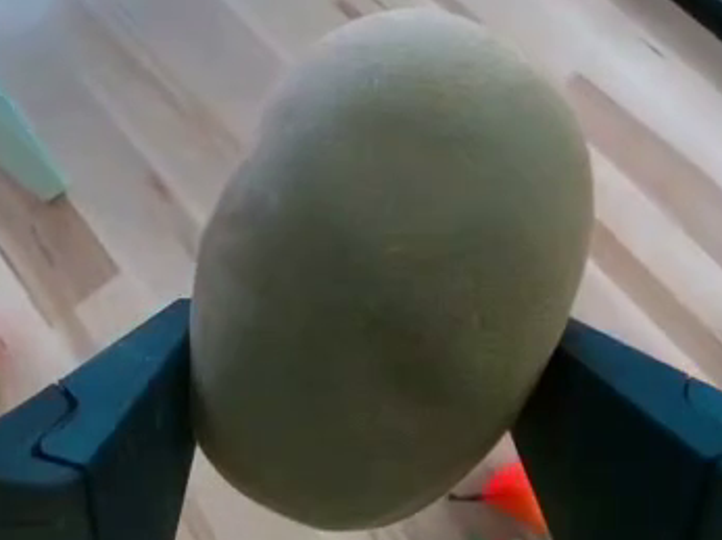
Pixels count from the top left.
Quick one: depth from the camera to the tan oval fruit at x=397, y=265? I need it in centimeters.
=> about 7.6 cm
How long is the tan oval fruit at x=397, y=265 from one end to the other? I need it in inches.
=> about 2.5 in
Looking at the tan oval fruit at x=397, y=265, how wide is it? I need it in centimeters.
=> about 4.5 cm
